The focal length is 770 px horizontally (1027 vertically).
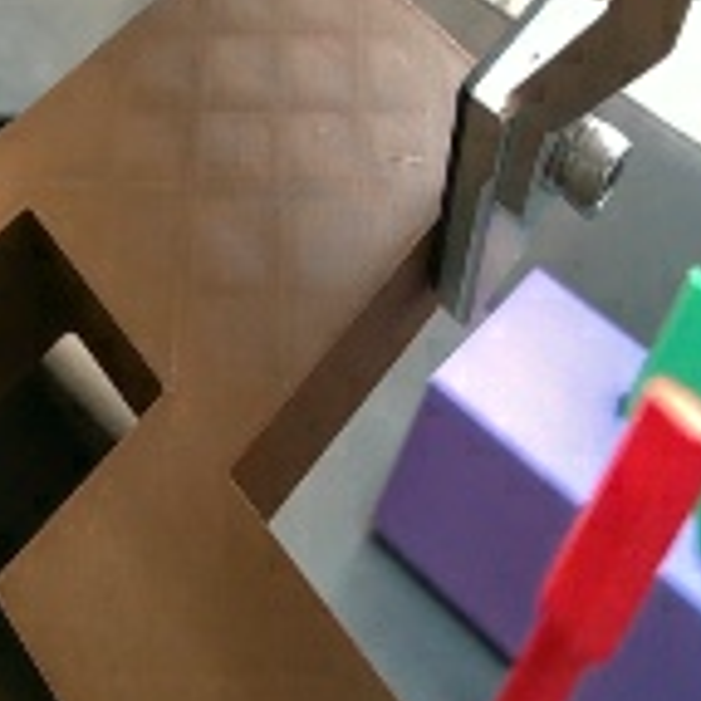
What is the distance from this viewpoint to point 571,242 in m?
0.546

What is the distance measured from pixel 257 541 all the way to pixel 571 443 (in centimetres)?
21.1

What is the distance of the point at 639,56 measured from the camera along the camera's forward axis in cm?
9.9

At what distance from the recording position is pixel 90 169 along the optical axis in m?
0.122

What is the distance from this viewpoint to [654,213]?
534 millimetres

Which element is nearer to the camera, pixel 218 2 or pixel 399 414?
pixel 218 2

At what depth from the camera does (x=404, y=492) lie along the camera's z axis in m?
0.280

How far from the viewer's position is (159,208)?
0.396ft

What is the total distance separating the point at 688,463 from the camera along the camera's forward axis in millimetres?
192

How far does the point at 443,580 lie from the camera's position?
0.280 m

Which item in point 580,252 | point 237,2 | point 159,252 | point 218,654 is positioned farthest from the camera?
point 580,252

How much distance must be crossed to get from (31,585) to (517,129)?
0.270ft

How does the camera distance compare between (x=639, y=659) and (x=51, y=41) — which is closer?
(x=639, y=659)

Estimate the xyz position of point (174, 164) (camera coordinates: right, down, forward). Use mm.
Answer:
(-29, -23, 124)

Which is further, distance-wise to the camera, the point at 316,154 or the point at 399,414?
the point at 399,414

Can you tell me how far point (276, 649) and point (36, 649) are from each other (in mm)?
30

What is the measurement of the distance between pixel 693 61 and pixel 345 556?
18.71 inches

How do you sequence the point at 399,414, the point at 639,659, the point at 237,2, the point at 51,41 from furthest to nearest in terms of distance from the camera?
the point at 51,41 > the point at 399,414 > the point at 639,659 > the point at 237,2

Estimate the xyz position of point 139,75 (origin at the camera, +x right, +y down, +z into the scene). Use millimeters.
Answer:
(-37, -36, 130)

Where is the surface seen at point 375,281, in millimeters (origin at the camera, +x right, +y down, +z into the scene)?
(4, -8, 119)

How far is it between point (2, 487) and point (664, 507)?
0.164m

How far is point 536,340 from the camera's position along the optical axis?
0.365 meters

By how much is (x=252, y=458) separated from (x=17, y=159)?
5.5 cm
